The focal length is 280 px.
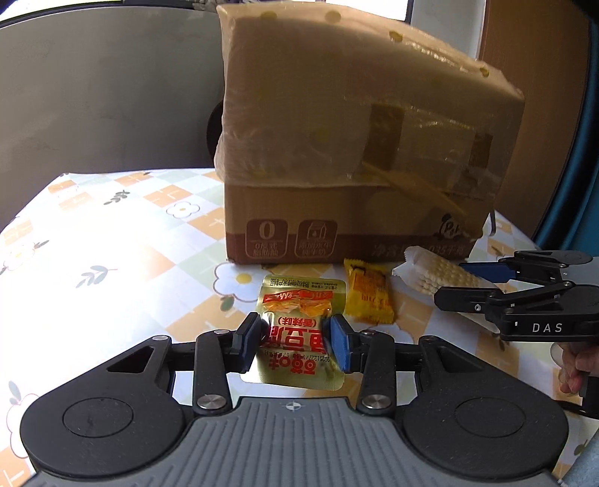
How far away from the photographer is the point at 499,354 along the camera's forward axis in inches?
7.91

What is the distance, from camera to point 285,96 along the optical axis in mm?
169

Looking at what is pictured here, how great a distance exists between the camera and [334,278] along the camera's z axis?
0.264 metres

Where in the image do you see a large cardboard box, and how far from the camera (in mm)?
[356, 157], 205 mm

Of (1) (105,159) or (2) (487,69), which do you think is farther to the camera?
(1) (105,159)

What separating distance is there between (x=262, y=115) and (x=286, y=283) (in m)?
0.115

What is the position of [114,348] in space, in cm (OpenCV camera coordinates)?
(-13.7, 7.1, 16.7)

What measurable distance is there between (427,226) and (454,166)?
0.070 metres

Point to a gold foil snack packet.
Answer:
(296, 330)

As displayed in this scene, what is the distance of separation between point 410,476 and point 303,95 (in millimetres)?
201

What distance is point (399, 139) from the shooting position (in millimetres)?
199

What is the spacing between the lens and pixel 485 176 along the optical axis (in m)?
0.234

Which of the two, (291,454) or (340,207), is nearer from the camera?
(291,454)

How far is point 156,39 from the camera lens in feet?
2.681

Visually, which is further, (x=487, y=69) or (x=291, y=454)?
(x=487, y=69)

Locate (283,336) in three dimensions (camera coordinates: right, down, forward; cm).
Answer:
(-0.8, 4.3, 14.0)

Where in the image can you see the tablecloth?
(112, 270)

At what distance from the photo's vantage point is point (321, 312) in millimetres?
150

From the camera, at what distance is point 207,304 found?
0.218m

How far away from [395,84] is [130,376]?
0.224 m

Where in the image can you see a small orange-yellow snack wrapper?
(369, 296)
